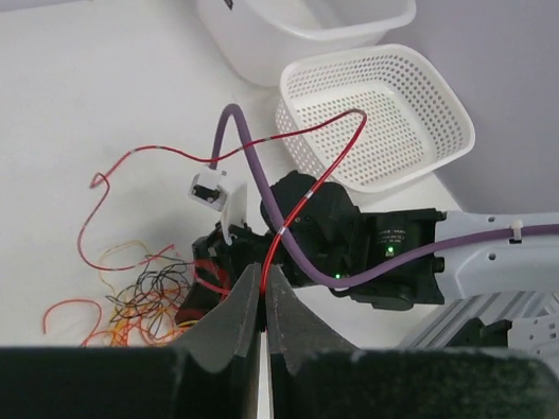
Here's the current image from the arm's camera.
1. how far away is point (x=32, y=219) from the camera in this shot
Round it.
47 cm
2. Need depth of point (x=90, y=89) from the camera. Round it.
58 cm
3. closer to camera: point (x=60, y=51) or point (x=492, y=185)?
Point (x=60, y=51)
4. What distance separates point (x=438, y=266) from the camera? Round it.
33 cm
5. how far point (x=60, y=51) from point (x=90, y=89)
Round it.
8 cm
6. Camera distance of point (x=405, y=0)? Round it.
75 cm
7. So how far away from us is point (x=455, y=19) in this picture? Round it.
73 cm
